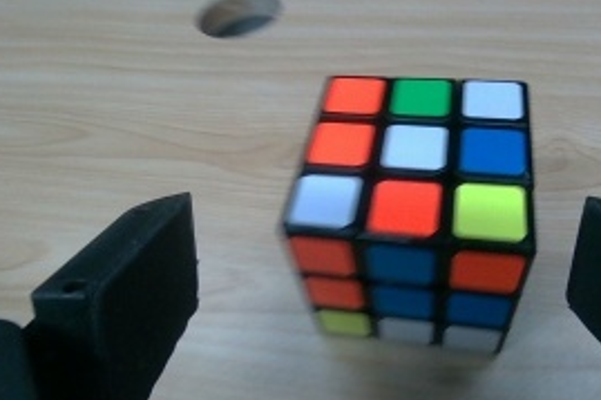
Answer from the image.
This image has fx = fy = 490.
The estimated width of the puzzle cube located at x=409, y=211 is 5 cm.
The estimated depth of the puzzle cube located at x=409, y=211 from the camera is 11 cm.
